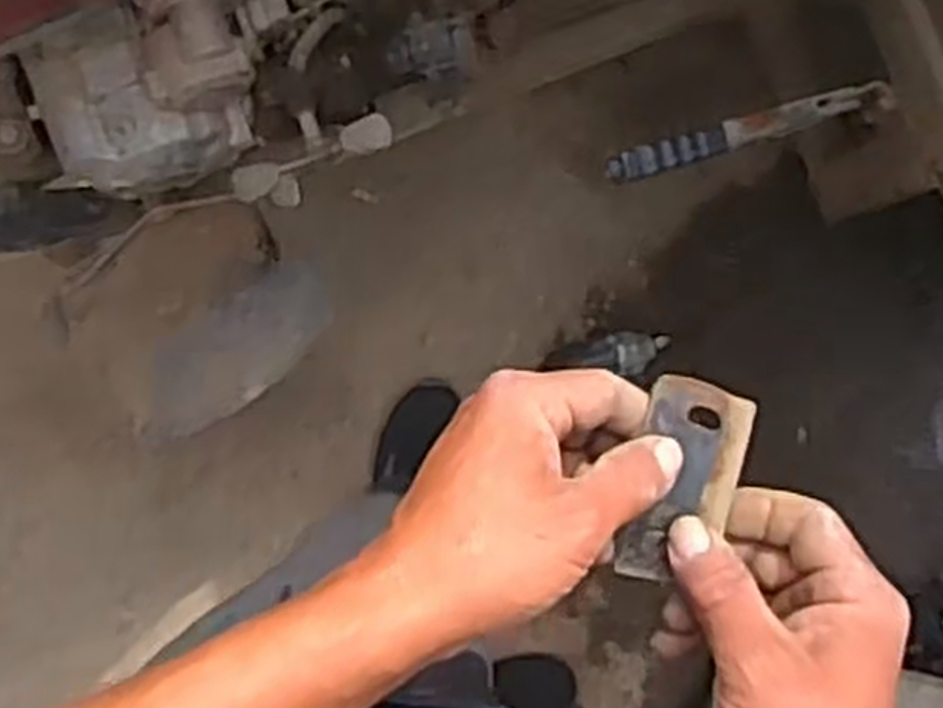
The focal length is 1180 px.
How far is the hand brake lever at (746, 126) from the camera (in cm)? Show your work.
Endpoints: (605, 173), (889, 90)
Physical size ≈ 23.1 cm
Size in pixels = √((889 - 605)² + (173 - 90)²) = 296 px
Depth = focal length × physical size / size in pixels = 1180 × 23.1 / 296 = 92.1 cm
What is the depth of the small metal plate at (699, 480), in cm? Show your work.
Endpoints: (704, 381), (657, 582)
Physical size ≈ 8.3 cm
Size in pixels = √((704 - 657)² + (582 - 381)²) = 206 px
Depth = focal length × physical size / size in pixels = 1180 × 8.3 / 206 = 47.5 cm
